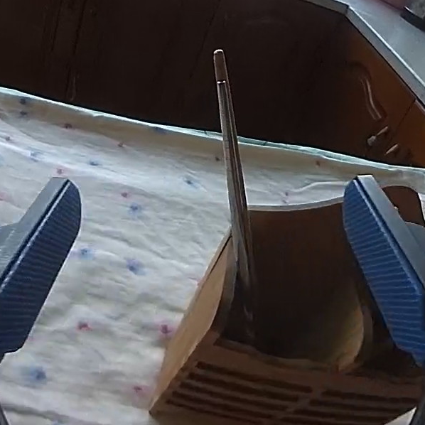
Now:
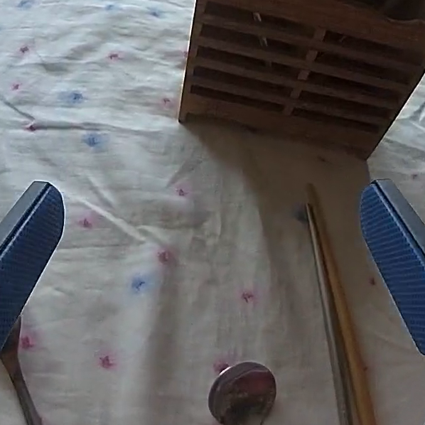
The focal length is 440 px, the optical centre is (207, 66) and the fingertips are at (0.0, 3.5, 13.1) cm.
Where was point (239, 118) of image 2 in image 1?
[214, 423]
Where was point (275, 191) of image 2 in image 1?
out of view
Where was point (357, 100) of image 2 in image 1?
[342, 423]
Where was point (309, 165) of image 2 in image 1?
out of view
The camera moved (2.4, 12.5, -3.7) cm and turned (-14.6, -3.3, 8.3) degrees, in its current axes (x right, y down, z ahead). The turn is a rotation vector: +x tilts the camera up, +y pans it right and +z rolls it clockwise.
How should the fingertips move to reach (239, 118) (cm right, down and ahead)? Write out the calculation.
In image 1: (214, 423)
Lens distortion: too large to triangulate
Estimated depth ~ 29.0 cm
Right of the camera = (x - centre x) * depth / focal length = (239 - 207) * 29.0 / 440 = 2.1 cm
Down from the camera = (y - centre y) * depth / focal length = (118 - 66) * 29.0 / 440 = 3.4 cm
From the fingertips = (right, down, depth) - fingertips = (2.1, 3.4, 29.0) - (0.0, 3.5, 13.1) = (2.1, -0.1, 15.9) cm
Between the fingers? no
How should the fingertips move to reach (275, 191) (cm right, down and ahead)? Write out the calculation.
In image 1: out of view, so can't triangulate
Estimated depth ~ 26.5 cm
Right of the camera ~ 4.3 cm
Down from the camera ~ 7.8 cm
From the fingertips = (right, down, depth) - fingertips = (4.3, 7.8, 26.5) - (0.0, 3.5, 13.1) = (4.3, 4.3, 13.4) cm
Between the fingers? no
